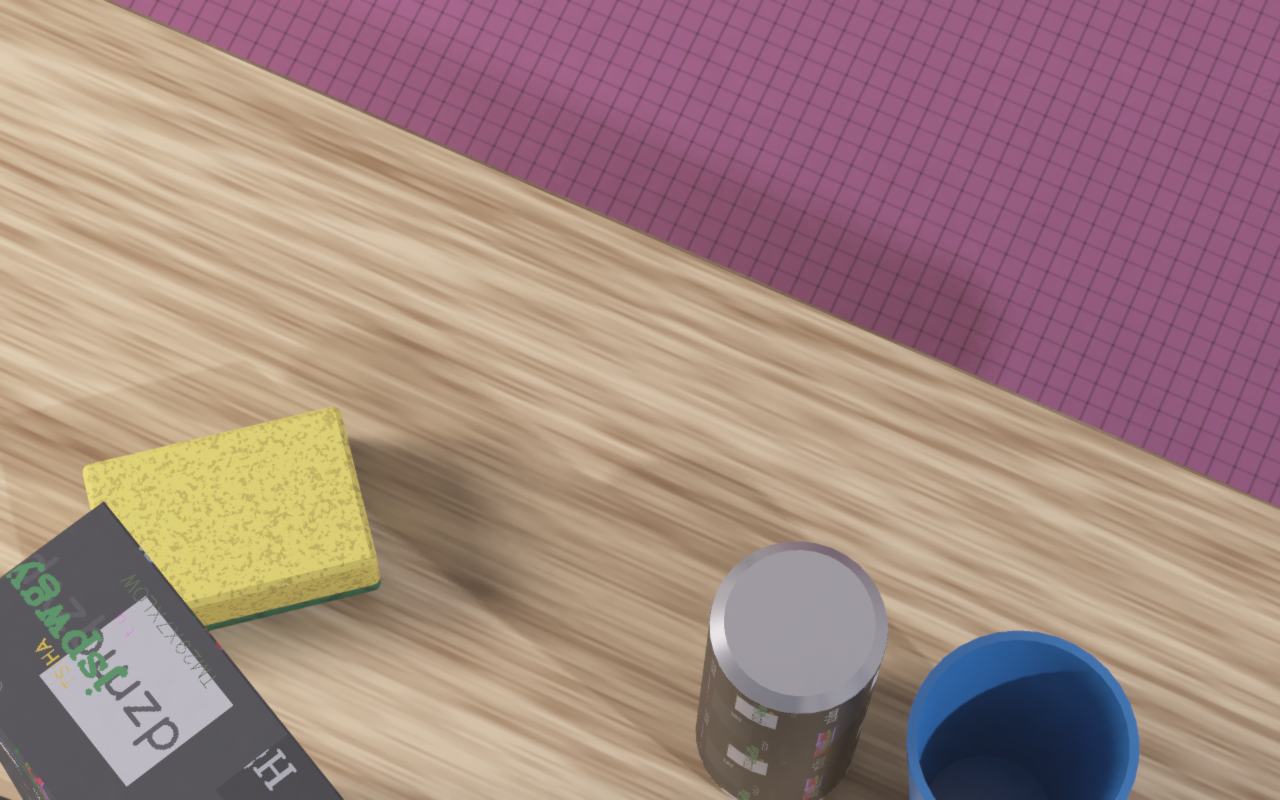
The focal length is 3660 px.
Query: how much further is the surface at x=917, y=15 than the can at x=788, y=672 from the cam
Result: Approximately 1.10 m.
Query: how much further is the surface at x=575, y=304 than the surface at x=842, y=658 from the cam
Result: Approximately 0.18 m.
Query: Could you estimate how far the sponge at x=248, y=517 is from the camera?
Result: Approximately 1.20 m.
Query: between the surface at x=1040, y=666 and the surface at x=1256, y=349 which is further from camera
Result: The surface at x=1256, y=349.
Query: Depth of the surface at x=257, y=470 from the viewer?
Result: Approximately 1.20 m.
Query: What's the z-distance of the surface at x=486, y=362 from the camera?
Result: Approximately 1.25 m.
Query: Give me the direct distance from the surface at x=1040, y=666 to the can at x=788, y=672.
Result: Approximately 0.09 m.
